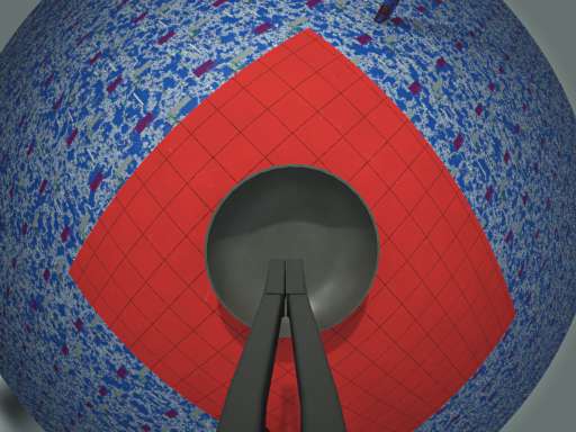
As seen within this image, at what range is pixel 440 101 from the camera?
0.999 meters

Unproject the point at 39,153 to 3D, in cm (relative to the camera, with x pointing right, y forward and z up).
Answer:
(-162.3, 82.8, 40.9)

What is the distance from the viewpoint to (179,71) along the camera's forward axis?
90.0 cm

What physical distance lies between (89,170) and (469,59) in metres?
2.543

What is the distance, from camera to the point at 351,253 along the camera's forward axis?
0.843 feet

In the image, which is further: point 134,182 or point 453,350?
point 453,350

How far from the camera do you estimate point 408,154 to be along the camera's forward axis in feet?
0.913

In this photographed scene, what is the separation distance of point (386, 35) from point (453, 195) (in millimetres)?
1284

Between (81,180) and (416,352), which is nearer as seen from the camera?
(416,352)

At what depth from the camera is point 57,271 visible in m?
0.854

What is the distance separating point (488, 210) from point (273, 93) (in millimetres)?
1467

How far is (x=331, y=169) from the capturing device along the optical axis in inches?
10.66

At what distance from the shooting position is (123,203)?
25.2 centimetres

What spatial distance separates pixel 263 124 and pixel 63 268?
1467mm

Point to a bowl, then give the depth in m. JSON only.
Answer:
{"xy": [293, 228], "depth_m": 0.264}

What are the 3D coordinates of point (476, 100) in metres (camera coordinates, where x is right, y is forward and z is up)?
(1.247, 1.024, 0.763)

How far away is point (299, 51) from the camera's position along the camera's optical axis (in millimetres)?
266
